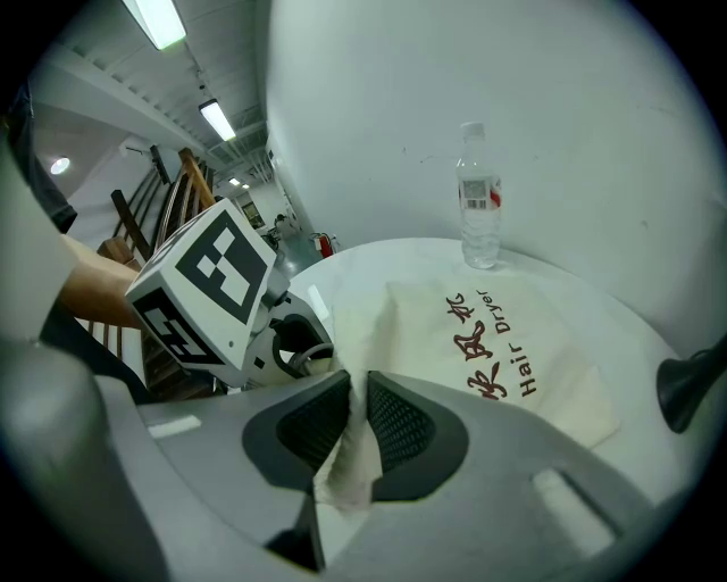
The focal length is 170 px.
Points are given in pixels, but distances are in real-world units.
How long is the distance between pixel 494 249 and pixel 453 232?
180 mm

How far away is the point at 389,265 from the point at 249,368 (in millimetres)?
322

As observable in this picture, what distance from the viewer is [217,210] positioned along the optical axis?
76 mm

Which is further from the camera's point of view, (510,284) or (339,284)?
(339,284)

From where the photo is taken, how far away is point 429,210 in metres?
0.434

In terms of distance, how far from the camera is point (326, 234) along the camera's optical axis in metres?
1.961

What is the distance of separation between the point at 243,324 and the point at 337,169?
97.6 centimetres

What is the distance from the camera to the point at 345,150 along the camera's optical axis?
2.058 feet

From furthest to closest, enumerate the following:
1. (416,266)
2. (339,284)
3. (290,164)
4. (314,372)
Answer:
1. (290,164)
2. (339,284)
3. (416,266)
4. (314,372)

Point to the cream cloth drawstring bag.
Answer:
(500, 342)

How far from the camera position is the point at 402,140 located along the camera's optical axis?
365mm

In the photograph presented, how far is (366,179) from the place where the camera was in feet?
2.061

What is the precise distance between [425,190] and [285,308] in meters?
0.447

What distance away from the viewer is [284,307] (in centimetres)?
16.7

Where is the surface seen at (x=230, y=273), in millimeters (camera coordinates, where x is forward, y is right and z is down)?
(83, -74, -9)

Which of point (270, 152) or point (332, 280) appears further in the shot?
point (270, 152)

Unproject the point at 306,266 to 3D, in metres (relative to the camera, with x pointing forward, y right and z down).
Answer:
(2.521, -0.833, -0.334)

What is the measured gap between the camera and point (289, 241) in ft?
12.827
